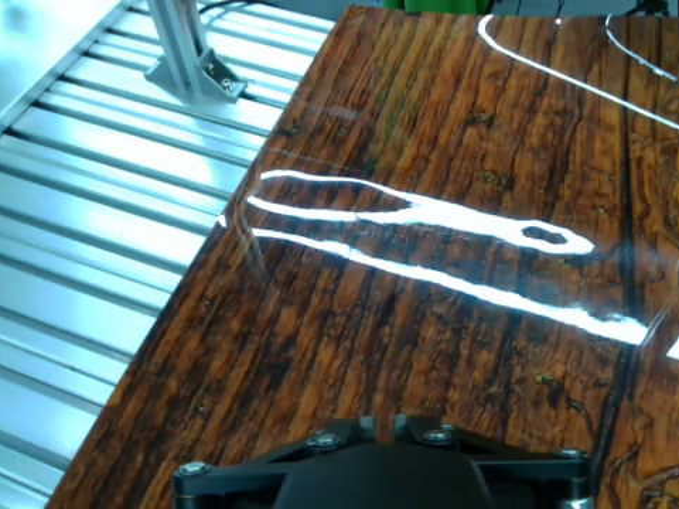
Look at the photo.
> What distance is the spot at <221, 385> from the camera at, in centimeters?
Somewhere near 45.7 cm.
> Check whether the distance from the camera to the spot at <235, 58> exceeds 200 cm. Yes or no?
no
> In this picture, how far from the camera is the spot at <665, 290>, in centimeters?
It's roughly 47.5 cm from the lens.
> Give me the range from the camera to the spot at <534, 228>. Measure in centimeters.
That's 51.8 cm.
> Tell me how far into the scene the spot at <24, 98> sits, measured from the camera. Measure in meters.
Its depth is about 0.648 m.
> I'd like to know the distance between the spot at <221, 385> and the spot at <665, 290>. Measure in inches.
13.4 in or so.
